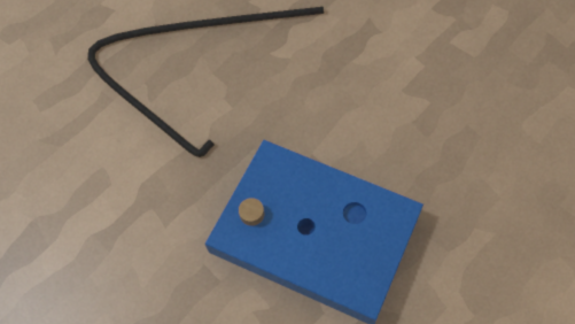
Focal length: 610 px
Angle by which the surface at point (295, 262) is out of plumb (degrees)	90°
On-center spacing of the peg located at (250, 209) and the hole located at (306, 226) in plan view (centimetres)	2.9 cm
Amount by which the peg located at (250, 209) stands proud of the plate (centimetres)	0.7 cm
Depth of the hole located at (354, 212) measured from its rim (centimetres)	0.4 cm
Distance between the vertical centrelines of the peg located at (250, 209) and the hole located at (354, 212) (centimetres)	5.3 cm
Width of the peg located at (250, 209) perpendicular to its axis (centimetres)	1.3 cm
